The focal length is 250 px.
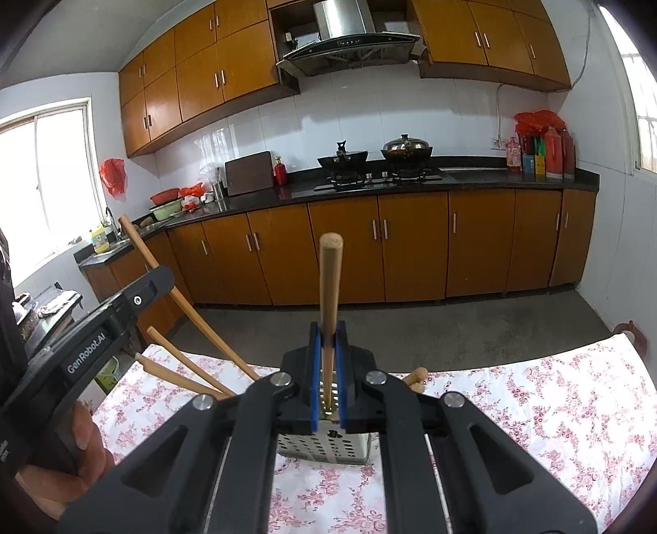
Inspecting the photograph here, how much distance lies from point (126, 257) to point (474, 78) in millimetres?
2559

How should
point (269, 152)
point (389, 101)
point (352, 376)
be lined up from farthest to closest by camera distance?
point (269, 152) > point (389, 101) > point (352, 376)

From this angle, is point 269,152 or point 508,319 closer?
point 508,319

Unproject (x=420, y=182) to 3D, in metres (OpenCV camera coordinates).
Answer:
(0.470, -0.433, 1.168)

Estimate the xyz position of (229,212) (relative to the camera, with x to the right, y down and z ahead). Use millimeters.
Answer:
(-581, -331, 1392)

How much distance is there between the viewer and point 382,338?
1285 millimetres

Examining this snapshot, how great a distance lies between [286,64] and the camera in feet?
3.566

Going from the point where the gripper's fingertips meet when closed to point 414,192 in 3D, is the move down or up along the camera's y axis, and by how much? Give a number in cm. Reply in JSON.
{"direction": "up", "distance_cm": 40.8}

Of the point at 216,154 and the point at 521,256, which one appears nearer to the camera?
the point at 521,256

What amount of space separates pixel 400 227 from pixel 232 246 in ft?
3.288

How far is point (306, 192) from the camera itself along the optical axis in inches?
53.07

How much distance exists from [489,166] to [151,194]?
9.438 ft

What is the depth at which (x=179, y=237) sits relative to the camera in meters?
1.551

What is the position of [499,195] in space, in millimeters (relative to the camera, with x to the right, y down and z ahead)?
(887, -372, 1040)

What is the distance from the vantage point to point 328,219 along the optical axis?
130.2 cm

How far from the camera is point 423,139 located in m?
1.464

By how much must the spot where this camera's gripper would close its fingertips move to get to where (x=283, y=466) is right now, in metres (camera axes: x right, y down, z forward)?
(-0.060, 0.230, 0.129)

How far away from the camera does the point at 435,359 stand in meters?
1.078

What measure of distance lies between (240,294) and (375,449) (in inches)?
61.23

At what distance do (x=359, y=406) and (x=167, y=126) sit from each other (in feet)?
6.838

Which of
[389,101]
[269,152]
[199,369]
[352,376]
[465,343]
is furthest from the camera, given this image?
[269,152]

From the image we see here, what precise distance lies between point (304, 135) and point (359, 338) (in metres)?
1.390

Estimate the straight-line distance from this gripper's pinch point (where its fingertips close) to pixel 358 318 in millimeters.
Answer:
1383

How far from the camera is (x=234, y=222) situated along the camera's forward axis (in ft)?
4.630

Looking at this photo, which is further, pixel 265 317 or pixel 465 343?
pixel 265 317

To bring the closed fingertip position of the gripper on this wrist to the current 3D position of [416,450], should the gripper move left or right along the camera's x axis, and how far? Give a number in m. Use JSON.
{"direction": "right", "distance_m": 0.020}

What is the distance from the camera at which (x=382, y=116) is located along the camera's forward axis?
145.3 centimetres
